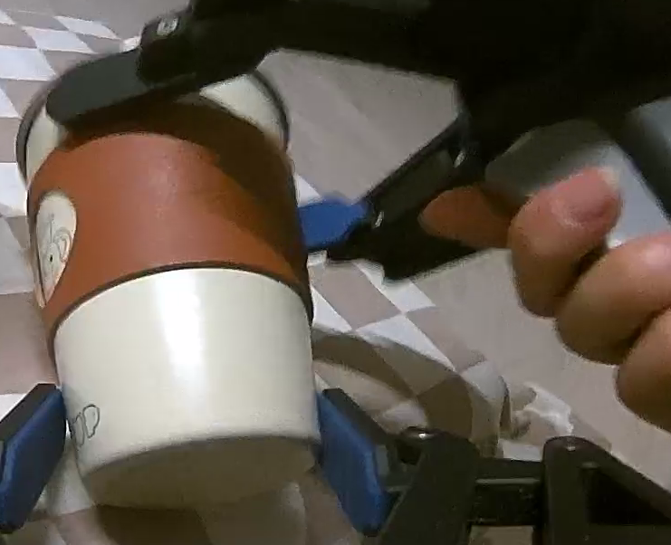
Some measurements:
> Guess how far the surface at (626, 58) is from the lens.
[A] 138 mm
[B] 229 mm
[A]
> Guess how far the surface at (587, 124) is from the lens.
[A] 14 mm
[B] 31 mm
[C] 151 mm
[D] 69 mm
[C]
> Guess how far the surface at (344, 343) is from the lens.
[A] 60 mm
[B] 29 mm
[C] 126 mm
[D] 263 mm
[D]
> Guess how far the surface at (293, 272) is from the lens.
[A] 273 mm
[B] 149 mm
[B]
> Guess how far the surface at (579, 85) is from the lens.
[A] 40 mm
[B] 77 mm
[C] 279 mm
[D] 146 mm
[D]
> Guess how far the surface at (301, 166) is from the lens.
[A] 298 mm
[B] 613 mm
[B]
